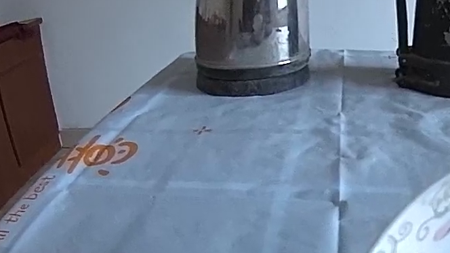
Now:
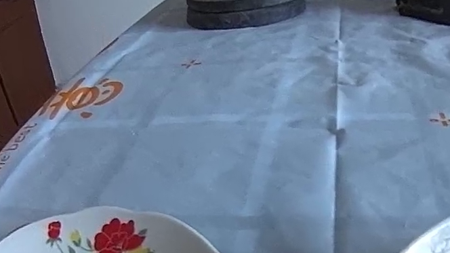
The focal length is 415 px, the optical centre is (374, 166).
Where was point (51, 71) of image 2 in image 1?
[56, 117]
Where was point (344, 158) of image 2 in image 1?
[346, 229]
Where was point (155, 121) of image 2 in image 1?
[170, 185]
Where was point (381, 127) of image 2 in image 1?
[380, 199]
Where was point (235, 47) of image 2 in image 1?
[244, 116]
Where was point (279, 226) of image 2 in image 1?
out of view
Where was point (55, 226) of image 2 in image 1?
out of view
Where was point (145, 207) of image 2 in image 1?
out of view
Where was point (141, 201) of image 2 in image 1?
out of view
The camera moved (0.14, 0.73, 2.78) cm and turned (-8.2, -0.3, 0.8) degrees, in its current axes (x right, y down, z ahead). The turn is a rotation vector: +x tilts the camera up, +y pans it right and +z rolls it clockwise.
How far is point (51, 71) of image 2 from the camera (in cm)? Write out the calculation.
Same point in image 1: (56, 117)
Lens distortion: too large to triangulate
Depth by eye ≈ 176.7 cm
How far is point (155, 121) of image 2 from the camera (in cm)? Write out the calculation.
Same point in image 1: (170, 185)
Lens distortion: too large to triangulate
Depth by eye ≈ 28.0 cm
